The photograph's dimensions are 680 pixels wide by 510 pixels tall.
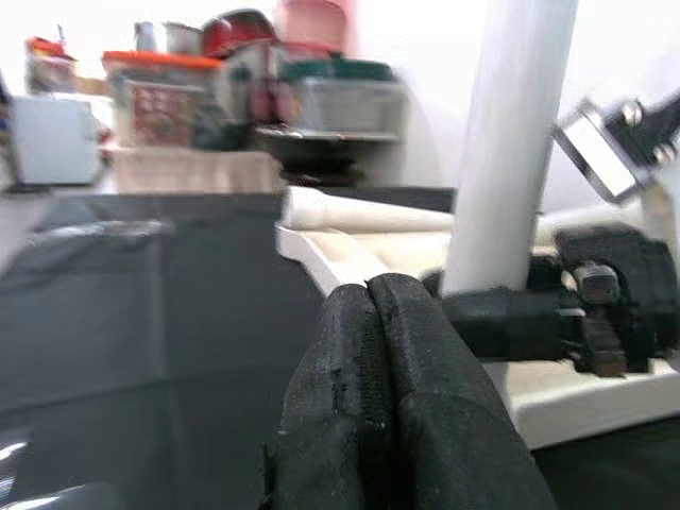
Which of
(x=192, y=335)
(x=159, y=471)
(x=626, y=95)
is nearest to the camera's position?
(x=626, y=95)

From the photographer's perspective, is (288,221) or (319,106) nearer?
(288,221)

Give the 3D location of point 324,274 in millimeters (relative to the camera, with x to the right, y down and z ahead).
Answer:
(-19, 23, 400)

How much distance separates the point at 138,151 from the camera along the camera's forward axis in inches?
44.73

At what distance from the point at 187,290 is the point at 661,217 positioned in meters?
0.360

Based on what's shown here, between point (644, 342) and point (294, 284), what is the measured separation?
341mm

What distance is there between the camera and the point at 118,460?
0.719ft

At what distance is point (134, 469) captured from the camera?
215 mm

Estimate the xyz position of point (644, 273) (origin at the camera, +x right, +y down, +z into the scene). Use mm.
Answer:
(81, 7, 116)

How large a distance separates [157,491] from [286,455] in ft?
0.660

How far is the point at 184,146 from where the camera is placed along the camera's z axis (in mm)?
1203

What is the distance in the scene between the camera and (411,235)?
505 mm

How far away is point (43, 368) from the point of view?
284 mm

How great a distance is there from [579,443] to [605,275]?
7.24 inches

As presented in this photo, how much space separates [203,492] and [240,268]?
0.272 m

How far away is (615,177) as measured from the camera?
0.497 feet

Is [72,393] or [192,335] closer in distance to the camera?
[72,393]

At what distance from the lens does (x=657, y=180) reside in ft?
0.481

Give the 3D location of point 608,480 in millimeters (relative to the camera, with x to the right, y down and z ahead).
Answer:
(139, 122, 226)

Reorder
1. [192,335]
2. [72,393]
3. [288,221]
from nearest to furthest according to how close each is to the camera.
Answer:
[72,393] → [192,335] → [288,221]

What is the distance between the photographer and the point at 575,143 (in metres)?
0.155

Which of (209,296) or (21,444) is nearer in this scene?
(21,444)

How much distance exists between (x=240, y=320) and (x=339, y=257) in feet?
0.396
